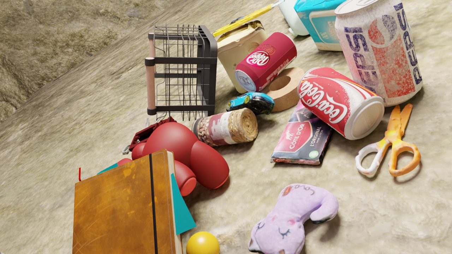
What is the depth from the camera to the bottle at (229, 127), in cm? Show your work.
Opposite edges: (193, 133), (256, 119)
True size parallel to the image plane ≈ 11.1 cm
Size in pixels = √((256 − 193)² + (133 − 119)²) = 65 px
Focal length ≈ 320 px
Distance from the camera = focal length × true size ÷ size in pixels = 320 × 11.1 ÷ 65 = 54.6 cm
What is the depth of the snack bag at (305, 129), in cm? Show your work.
Opposite edges: (301, 102), (270, 162)
True size parallel to the image plane ≈ 10.0 cm
Size in pixels = √((301 − 270)² + (162 − 102)²) = 68 px
Distance from the camera = focal length × true size ÷ size in pixels = 320 × 10.0 ÷ 68 = 47.1 cm
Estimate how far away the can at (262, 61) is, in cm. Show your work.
Opposite edges: (240, 85), (291, 39)
True size parallel to the image plane ≈ 12.6 cm
Size in pixels = √((291 − 240)² + (85 − 39)²) = 69 px
Distance from the camera = focal length × true size ÷ size in pixels = 320 × 12.6 ÷ 69 = 58.4 cm
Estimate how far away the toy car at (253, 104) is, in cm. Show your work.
Opposite edges: (230, 100), (274, 106)
True size parallel to the image plane ≈ 7.6 cm
Size in pixels = √((274 − 230)² + (106 − 100)²) = 44 px
Distance from the camera = focal length × true size ÷ size in pixels = 320 × 7.6 ÷ 44 = 55.3 cm
